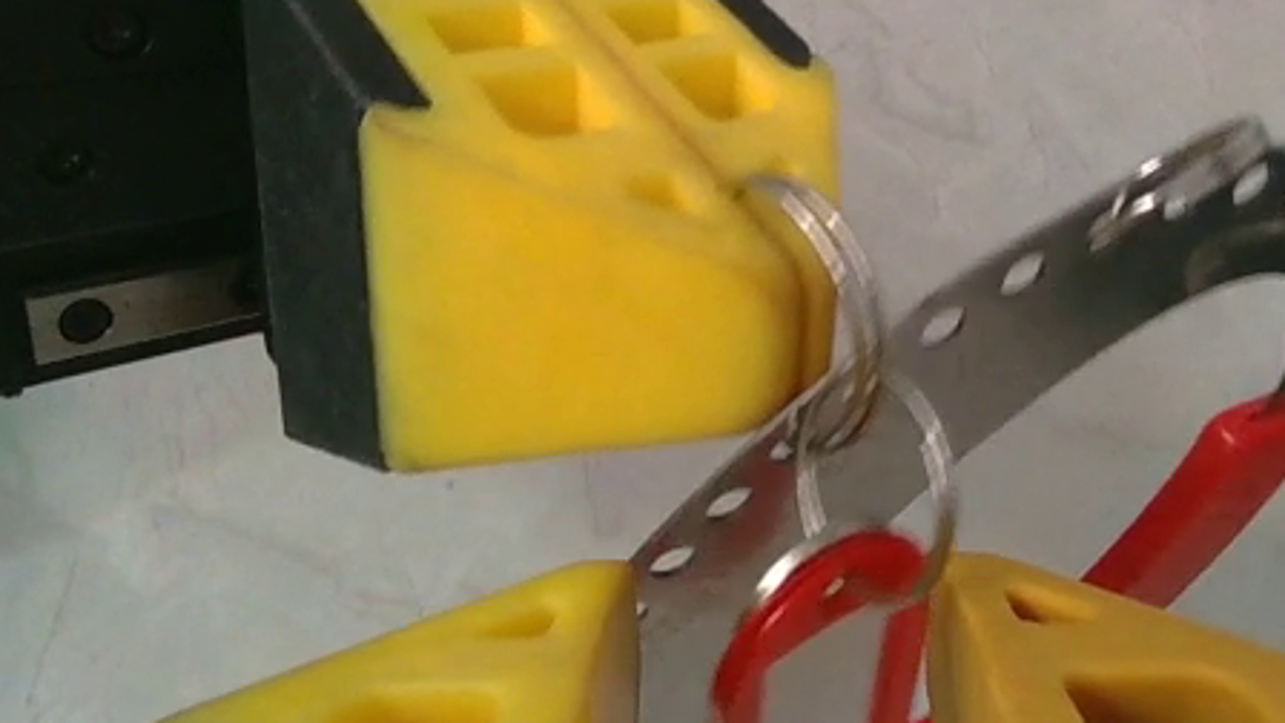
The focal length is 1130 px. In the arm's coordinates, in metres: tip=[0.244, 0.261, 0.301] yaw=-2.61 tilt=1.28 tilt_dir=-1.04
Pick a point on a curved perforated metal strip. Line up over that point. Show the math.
Curved perforated metal strip: at (1071, 291)
Where the gripper would land: (779, 636)
Offset right in the image ≈ 0.026 m
Offset up in the image ≈ 0.022 m
Image right, in the arm's axes = (cos(yaw), sin(yaw)) = (cos(-2.61), sin(-2.61)) = (-0.862, -0.507)
Image up, in the arm's axes = (-sin(yaw), cos(yaw)) = (0.507, -0.862)
Move = offset right × image right + offset up × image up = 0.026 × (-0.862, -0.507) + 0.022 × (0.507, -0.862) = (-0.011, -0.032) m
New position = tip + move = (0.244, 0.261) + (-0.011, -0.032) = (0.233, 0.229) m
Length of the move = √((-0.011)² + (-0.032)²) = 0.034 m
Lined up to begin with (within 0.02 m)? 0.034 ≥ 0.02, so no
